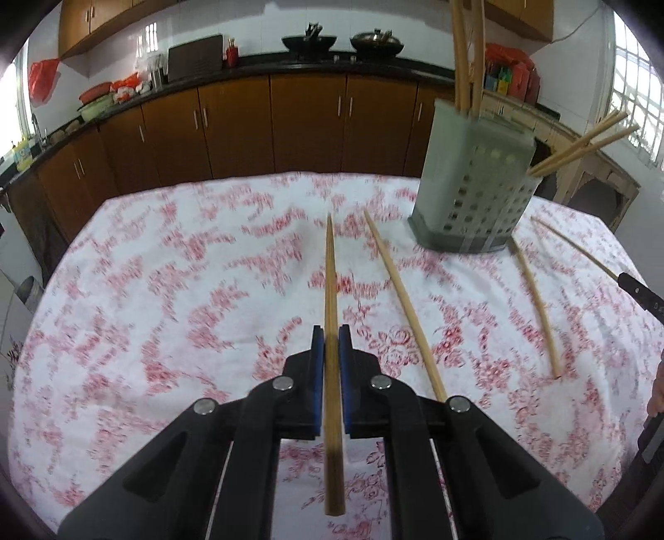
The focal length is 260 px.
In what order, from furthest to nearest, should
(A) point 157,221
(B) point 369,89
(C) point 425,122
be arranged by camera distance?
(C) point 425,122, (B) point 369,89, (A) point 157,221

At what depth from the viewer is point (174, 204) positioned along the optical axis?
11.77 inches

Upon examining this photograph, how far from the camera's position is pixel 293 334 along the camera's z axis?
0.609ft

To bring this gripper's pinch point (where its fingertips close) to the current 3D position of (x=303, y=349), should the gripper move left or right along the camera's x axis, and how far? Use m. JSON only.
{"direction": "left", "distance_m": 0.020}

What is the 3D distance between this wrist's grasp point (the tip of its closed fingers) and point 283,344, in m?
0.063

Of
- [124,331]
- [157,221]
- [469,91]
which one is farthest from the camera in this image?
[157,221]

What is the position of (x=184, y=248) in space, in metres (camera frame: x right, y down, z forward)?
(-0.158, -0.024, 0.241)

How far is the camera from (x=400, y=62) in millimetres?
1297

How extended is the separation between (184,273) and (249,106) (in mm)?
1210

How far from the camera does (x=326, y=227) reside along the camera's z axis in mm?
270

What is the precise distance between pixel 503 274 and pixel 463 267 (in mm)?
54

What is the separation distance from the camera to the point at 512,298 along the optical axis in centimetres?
21.6

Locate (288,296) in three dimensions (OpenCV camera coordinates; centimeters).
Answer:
(-3.5, 2.1, 20.9)

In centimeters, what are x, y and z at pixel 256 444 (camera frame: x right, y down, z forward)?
(-1.9, 4.4, 5.2)

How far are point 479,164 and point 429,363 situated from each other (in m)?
0.169

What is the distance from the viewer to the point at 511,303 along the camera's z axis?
21.1cm

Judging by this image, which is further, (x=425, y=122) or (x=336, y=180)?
(x=425, y=122)

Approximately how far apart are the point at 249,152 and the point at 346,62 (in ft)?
2.415

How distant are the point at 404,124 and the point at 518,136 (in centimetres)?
127.2

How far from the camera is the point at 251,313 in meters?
0.195

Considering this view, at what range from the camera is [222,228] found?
265mm

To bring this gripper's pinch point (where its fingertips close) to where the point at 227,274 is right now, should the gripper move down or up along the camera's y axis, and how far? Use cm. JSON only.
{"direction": "up", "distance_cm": 3.2}

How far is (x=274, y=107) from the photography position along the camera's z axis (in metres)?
1.077

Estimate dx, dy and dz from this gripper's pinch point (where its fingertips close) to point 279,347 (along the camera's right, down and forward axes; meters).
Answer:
(-0.037, 0.020, 0.047)

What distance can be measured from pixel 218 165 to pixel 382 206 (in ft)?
4.308
